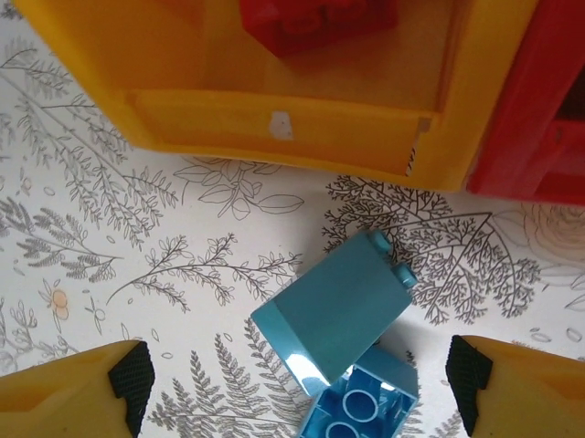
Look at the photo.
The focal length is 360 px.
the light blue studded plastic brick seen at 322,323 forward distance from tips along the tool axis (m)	0.017
